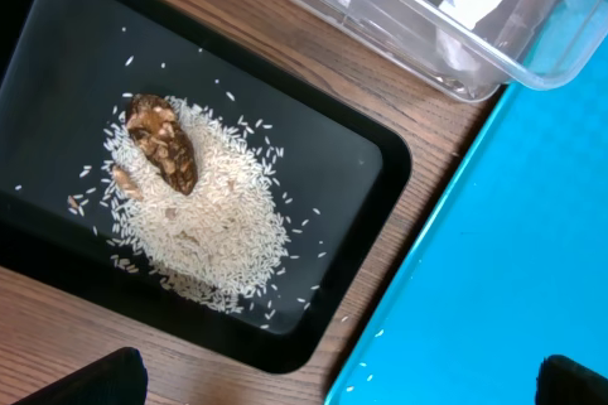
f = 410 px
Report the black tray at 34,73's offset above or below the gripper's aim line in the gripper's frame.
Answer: up: 4.5 cm
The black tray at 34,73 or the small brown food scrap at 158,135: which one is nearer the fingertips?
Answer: small brown food scrap
